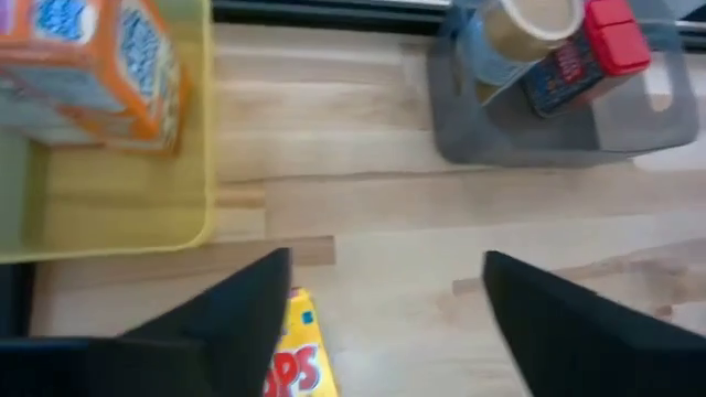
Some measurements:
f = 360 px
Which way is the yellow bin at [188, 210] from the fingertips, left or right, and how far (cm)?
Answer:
13.6 cm left.
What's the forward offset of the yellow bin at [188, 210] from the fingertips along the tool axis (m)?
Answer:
0.150 m ahead.
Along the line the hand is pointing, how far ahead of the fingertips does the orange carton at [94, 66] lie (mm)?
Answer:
About 71 mm, forward only.
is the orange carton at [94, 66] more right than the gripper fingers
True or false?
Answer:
false
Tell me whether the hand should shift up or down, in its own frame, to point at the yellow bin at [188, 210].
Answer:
To aim directly at the yellow bin at [188, 210], the end effector must shift, in its own frame, down.
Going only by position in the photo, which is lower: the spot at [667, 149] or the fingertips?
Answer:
The fingertips are lower in the photo.
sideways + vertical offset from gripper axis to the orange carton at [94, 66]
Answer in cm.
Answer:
Move the gripper 12.7 cm left and 5.8 cm up.
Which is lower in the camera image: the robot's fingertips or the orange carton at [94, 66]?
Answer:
The robot's fingertips are lower in the camera image.
